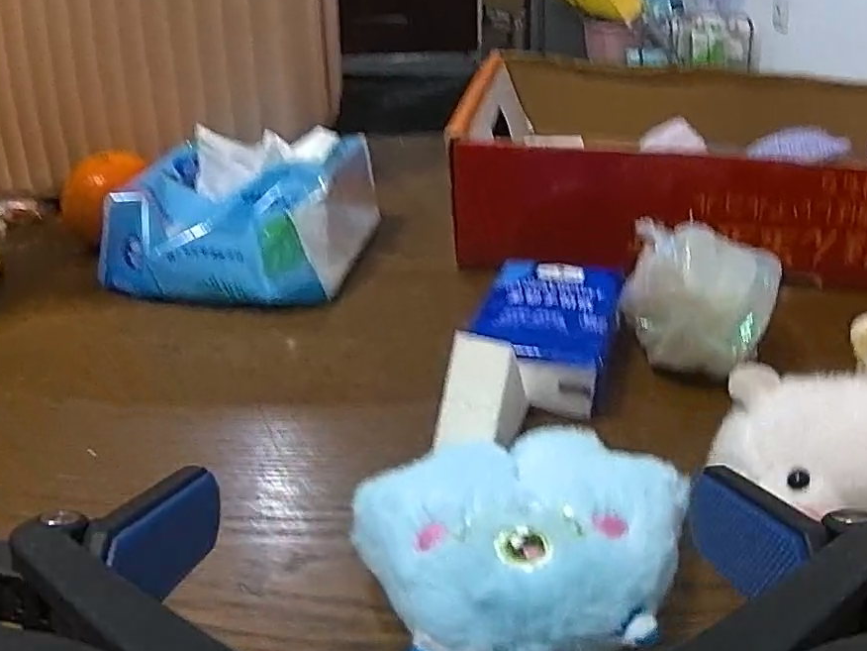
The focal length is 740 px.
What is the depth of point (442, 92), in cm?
124.1
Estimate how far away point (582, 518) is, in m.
0.167
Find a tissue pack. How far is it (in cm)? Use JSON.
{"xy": [244, 224], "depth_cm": 34.0}
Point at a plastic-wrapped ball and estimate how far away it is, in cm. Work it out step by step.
Position in the image: (705, 293)
Edge pixels: (684, 372), (713, 230)
Apparent size = sqrt((713 - 684)^2 + (372 - 230)^2) = 145 px
Physical size ≈ 5.6 cm
Depth = focal length * physical size / apparent size = 740 * 5.6 / 145 = 28.6 cm
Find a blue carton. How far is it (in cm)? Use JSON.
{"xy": [551, 323], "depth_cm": 27.9}
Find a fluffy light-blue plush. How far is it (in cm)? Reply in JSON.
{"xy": [519, 547], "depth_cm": 15.9}
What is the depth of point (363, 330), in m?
0.329
